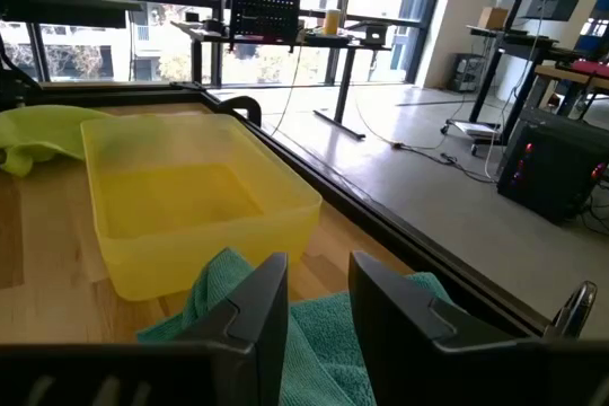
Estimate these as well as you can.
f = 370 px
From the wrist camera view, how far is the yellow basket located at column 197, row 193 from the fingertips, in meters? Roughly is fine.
0.35
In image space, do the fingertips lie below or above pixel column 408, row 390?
above
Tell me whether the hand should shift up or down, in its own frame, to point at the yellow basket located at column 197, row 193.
down
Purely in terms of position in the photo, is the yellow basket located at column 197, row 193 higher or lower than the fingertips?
higher
